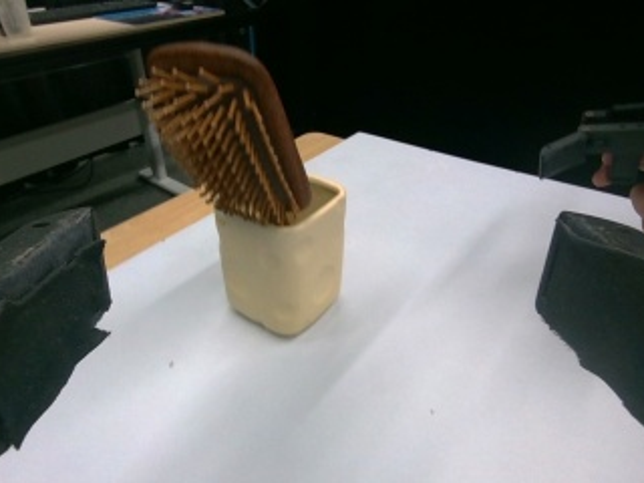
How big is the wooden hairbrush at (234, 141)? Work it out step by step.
Physical span ≈ 12.3 cm
Endpoints: (180, 43), (280, 225)
Span in pixels = √((280 - 180)² + (225 - 43)²) = 208 px
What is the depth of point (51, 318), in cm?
7.0
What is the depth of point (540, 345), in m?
0.350
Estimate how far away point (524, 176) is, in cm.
58.8
